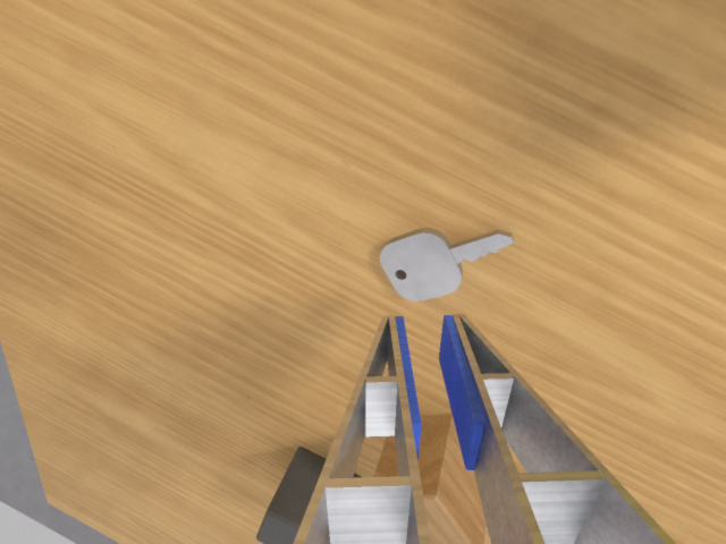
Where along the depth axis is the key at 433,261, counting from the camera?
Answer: roughly 141 millimeters
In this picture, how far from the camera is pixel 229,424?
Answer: roughly 247 millimeters
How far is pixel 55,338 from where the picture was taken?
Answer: roughly 257 millimeters
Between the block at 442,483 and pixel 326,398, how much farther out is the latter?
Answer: roughly 45 millimeters
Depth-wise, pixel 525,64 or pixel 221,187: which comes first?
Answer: pixel 525,64
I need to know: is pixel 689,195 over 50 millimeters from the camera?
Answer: yes
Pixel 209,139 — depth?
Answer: roughly 148 millimeters
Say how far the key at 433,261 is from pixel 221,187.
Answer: roughly 80 millimeters
